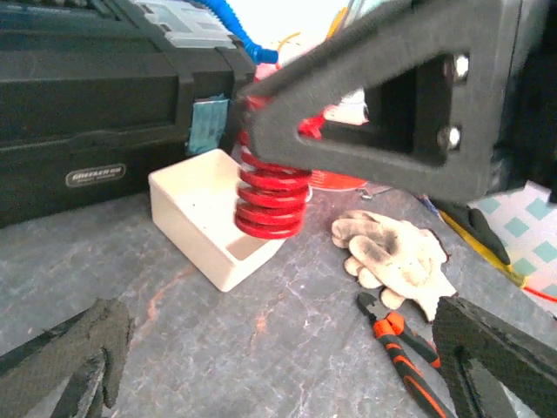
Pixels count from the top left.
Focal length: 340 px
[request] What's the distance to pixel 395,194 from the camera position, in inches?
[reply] about 26.2 inches
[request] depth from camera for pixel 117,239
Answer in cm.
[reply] about 39.0 centimetres
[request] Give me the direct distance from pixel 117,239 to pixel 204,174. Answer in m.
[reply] about 0.136 metres
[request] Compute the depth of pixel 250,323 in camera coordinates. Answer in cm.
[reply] about 37.3 centimetres
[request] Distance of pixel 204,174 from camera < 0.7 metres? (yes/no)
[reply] yes
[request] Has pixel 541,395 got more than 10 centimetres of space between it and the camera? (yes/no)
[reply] no
